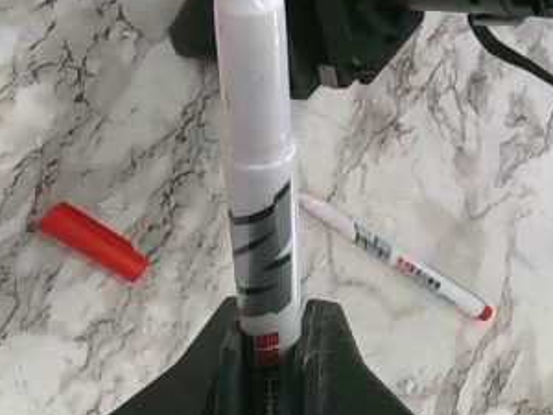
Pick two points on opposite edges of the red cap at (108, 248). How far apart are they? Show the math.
True size: about 4.1 cm
Endpoints: (46, 212), (145, 269)
Size in pixels = sqrt((145 - 46)^2 + (269 - 212)^2) = 114 px
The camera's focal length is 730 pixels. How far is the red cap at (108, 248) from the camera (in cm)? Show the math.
Depth = focal length * true size / size in pixels = 730 * 4.1 / 114 = 26.3 cm
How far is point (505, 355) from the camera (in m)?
0.39
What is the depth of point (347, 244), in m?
0.34
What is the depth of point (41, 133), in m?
0.27
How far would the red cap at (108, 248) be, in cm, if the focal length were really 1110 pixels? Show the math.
Depth = focal length * true size / size in pixels = 1110 * 4.1 / 114 = 39.9 cm
